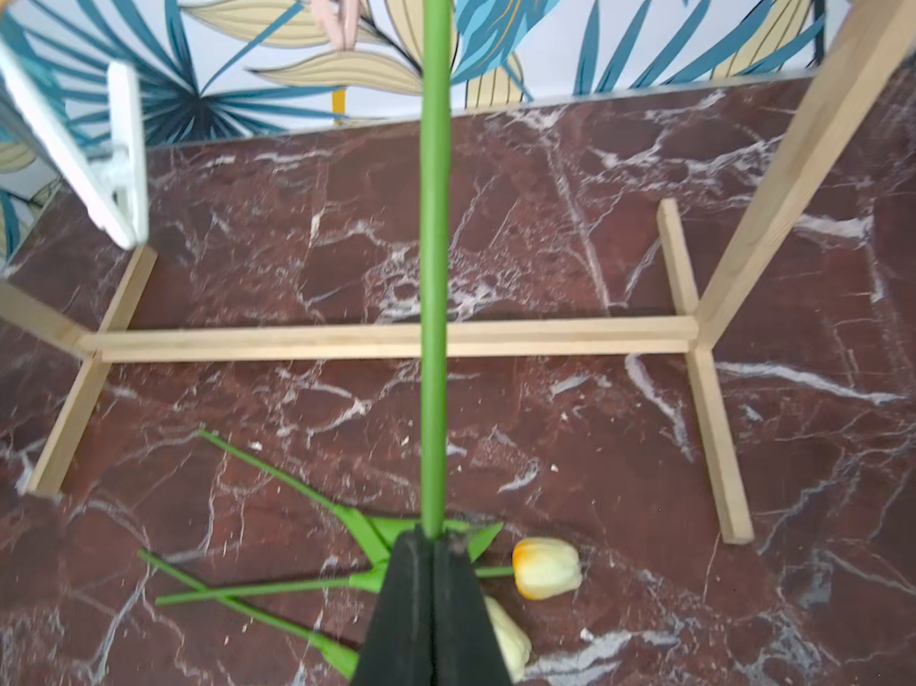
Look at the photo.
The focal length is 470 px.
(1) Is the yellow flower near (544, 558)'s width under 67 millimetres? Return JSON.
Solution: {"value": true}
(2) Depth estimate for the yellow flower near (544, 558), please. I need it in millimeters. Return JSON.
Solution: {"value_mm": 308}
(3) How far off is the stem near (295, 483) from whoever took this picture (millimeters)? Return JSON.
Solution: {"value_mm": 405}
